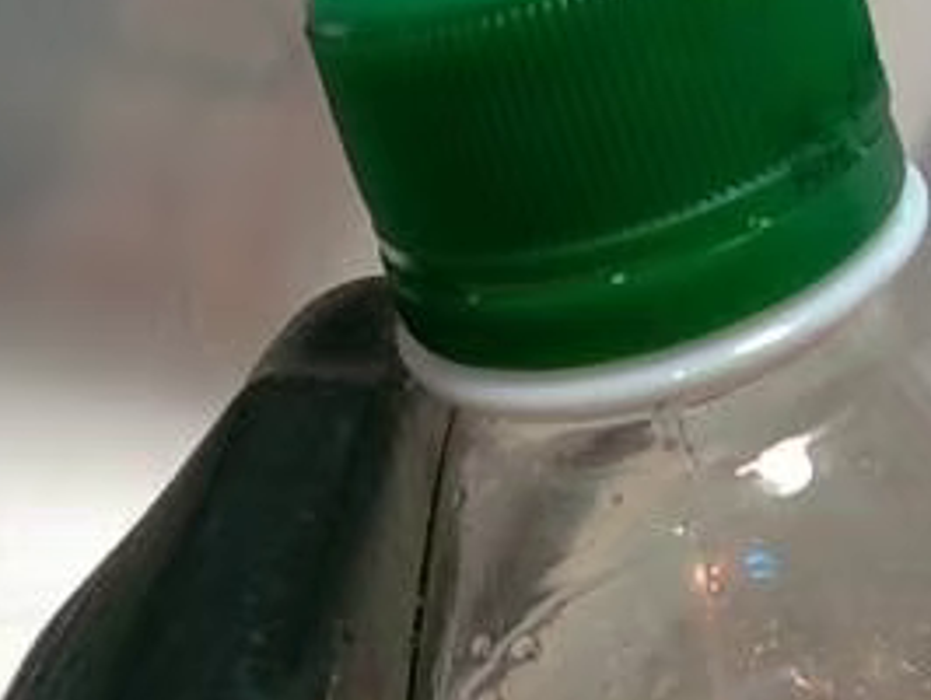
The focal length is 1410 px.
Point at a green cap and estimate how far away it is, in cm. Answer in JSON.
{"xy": [600, 71], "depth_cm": 6.5}
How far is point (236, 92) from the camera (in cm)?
42.4
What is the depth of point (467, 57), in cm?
6.6
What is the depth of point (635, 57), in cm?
6.5
